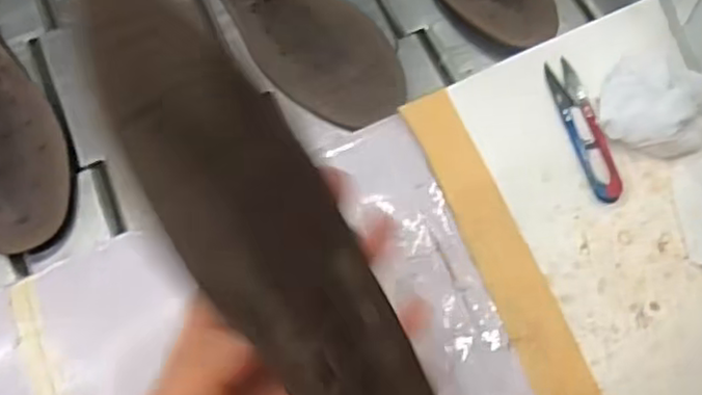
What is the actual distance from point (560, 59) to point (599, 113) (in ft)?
0.173

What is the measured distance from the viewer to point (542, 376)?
37.6 centimetres

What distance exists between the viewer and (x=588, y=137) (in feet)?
1.382

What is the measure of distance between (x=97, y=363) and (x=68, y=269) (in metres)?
0.060

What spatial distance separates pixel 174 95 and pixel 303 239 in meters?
0.075

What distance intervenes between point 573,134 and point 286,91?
21.7 centimetres

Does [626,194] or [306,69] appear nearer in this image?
[626,194]

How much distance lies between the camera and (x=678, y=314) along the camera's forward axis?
0.378 metres

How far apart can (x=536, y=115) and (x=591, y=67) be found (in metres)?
0.053

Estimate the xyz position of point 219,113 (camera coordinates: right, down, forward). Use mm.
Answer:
(-45, -30, 255)

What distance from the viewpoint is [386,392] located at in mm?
300

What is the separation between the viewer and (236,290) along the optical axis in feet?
0.813

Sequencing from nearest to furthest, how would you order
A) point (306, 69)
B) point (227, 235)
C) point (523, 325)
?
point (227, 235) → point (523, 325) → point (306, 69)

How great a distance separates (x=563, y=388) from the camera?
0.372 metres

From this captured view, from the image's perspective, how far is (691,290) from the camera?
0.381 m

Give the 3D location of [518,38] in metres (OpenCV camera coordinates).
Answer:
(0.129, -0.121, 0.509)

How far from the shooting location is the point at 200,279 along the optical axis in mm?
237

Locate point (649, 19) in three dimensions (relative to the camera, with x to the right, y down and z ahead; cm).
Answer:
(21.0, -12.6, 45.5)

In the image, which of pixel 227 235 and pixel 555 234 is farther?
pixel 555 234

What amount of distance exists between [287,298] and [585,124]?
0.250 meters

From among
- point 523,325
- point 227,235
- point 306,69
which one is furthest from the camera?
point 306,69

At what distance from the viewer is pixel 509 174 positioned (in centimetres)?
41.9
